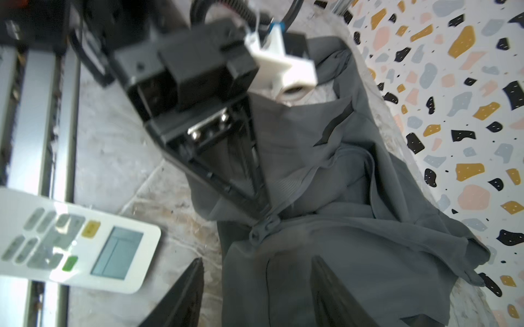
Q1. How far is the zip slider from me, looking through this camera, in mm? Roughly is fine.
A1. roughly 133 mm

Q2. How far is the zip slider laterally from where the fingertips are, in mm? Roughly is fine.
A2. 6 mm right

